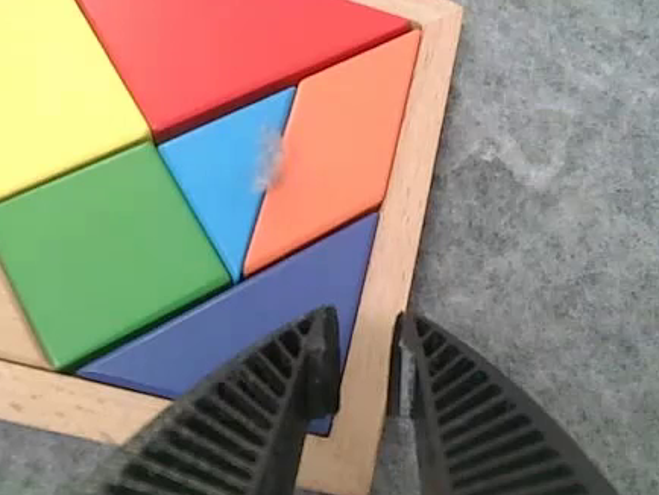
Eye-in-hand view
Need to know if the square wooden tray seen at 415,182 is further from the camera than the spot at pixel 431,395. yes
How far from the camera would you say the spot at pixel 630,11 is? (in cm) approximately 18.7 cm
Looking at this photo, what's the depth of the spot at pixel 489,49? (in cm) approximately 17.6 cm
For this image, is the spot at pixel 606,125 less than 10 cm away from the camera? no
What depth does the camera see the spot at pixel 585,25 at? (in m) approximately 0.183 m
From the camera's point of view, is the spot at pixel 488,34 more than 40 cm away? no
